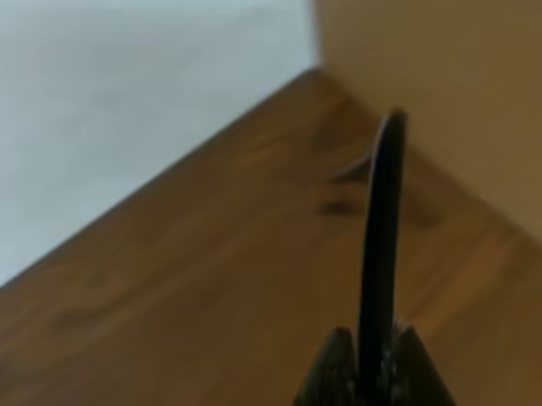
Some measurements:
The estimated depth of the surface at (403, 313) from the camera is 56.3 centimetres.
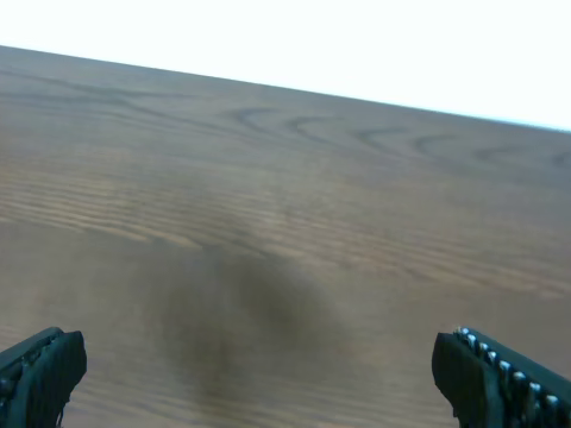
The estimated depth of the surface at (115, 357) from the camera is 35.4 centimetres.
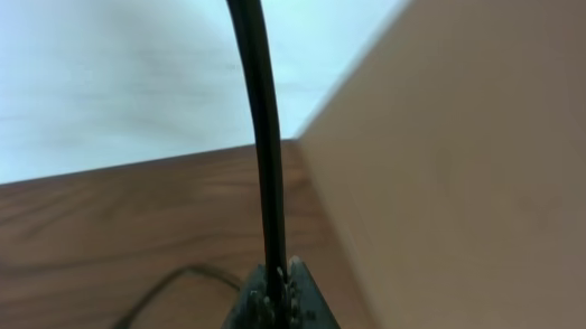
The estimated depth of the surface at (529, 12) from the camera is 28.4 centimetres.
